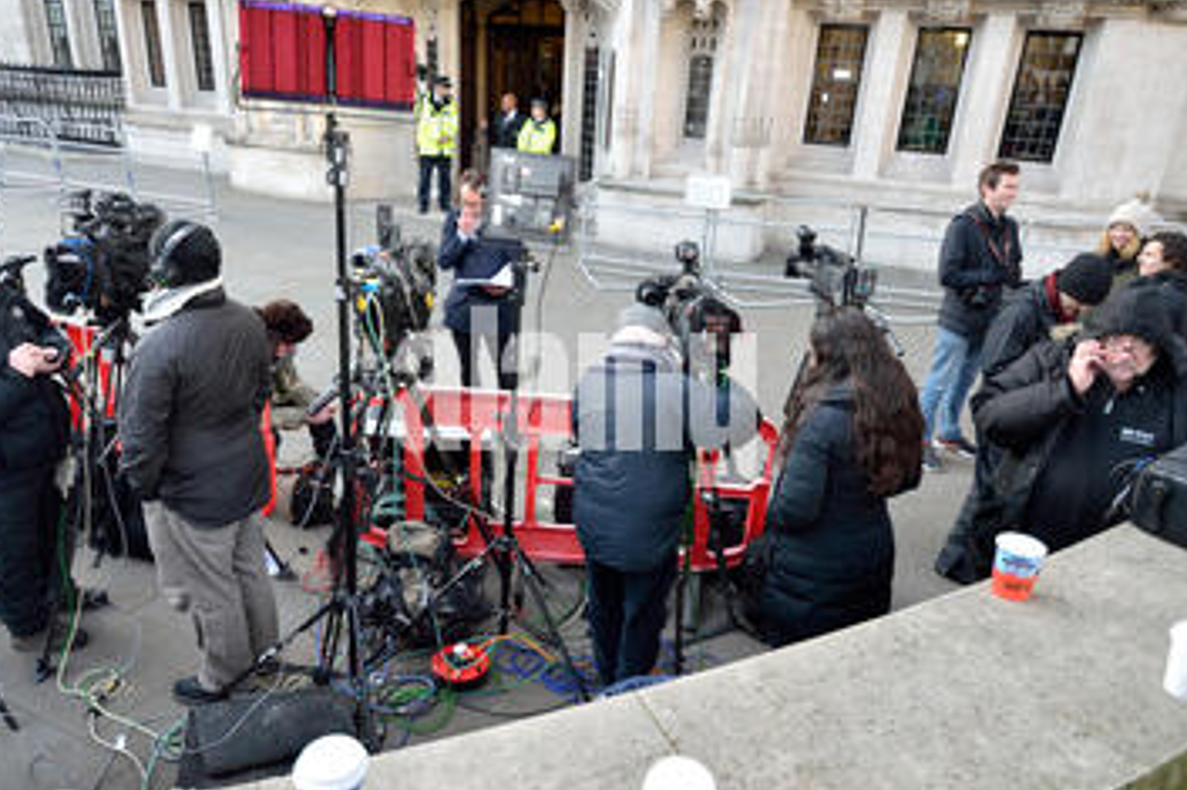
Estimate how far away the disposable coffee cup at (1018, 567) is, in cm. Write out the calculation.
Edge pixels: (1018, 533), (1018, 602)
Real size ≈ 19.4 cm
Apparent size = 602 - 533 = 69 px
Focal length ≈ 800 px
Distance = focal length × real size / apparent size = 800 × 19.4 / 69 = 224.9 cm
